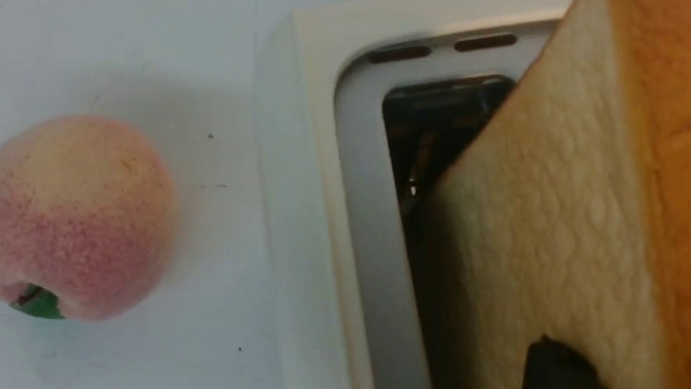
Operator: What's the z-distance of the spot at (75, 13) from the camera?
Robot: 0.358 m
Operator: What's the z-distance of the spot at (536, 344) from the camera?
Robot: 0.115 m
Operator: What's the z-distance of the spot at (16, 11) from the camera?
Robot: 0.355 m
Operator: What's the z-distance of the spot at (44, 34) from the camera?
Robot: 0.353 m
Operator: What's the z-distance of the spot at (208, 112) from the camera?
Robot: 0.351 m
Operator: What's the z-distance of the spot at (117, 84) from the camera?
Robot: 0.350 m
